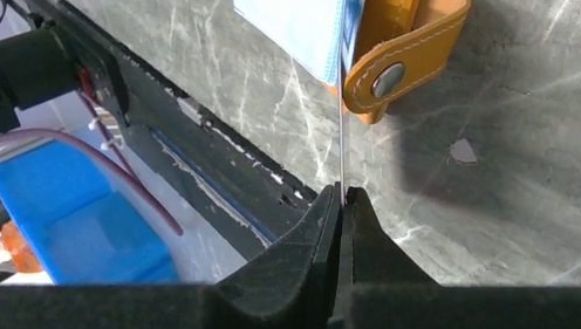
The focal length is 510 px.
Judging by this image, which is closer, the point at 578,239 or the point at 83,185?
the point at 578,239

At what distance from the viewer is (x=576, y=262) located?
0.459 ft

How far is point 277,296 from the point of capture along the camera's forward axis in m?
0.072

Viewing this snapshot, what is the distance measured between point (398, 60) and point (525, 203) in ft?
0.209

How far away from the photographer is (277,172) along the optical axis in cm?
28.1

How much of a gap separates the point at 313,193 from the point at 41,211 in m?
0.529

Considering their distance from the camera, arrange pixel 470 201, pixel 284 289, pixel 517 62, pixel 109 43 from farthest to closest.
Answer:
pixel 109 43 → pixel 470 201 → pixel 517 62 → pixel 284 289

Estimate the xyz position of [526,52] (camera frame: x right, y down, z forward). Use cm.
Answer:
(5.9, -2.8, 12.0)

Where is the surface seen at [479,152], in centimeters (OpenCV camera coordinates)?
(5.8, -0.3, 15.0)

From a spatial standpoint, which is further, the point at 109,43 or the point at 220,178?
the point at 109,43

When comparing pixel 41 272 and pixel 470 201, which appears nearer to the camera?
pixel 470 201

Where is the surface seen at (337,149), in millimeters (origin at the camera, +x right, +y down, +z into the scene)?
(21, -7, 217)

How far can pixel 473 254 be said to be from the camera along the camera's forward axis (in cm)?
17.7

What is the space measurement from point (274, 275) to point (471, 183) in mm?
99

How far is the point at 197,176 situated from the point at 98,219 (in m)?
0.338

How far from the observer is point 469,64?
137mm

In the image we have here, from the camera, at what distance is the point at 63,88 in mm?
488

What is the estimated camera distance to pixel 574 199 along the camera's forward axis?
0.130 meters

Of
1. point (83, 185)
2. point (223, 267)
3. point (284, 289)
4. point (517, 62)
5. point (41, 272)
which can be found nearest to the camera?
point (284, 289)

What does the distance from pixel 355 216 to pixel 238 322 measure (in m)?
0.073

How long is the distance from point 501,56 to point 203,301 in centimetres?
11.7

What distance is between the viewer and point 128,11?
349 mm

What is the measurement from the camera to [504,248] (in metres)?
0.163
